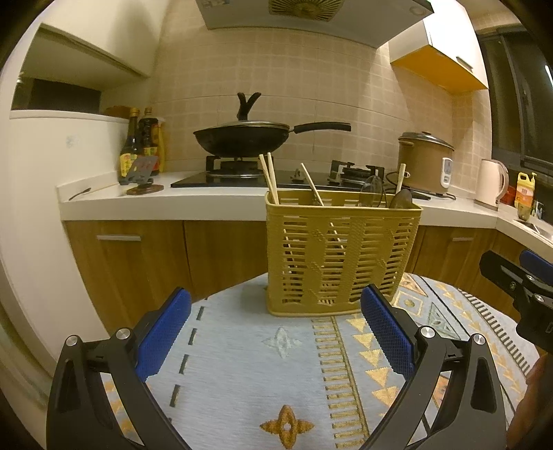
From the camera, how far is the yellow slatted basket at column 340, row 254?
8.8 inches, roughly.
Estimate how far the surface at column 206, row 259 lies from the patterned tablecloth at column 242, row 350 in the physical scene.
10.9 inches or so.
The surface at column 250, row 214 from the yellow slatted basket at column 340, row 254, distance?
Straight line: 8.7 inches.
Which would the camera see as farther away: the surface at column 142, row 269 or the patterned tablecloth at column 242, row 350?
Farther: the surface at column 142, row 269
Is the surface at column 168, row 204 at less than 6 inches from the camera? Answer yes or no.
No
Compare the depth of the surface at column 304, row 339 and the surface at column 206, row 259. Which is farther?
Farther: the surface at column 206, row 259
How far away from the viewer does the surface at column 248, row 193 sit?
The surface at column 248, row 193 sits about 16.0 inches away.
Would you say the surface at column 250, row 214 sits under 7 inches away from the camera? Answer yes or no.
No
